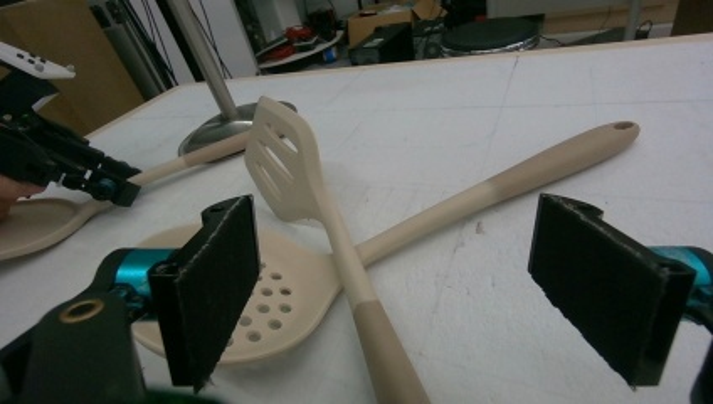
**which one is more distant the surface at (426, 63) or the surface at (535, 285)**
the surface at (426, 63)

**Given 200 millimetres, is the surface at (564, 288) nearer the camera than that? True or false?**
true

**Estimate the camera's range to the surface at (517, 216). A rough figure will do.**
223 millimetres

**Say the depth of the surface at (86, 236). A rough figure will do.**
328 millimetres

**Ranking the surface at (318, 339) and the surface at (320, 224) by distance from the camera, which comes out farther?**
the surface at (320, 224)

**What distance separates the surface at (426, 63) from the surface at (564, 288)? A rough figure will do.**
441 millimetres

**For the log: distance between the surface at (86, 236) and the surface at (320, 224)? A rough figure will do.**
230 millimetres

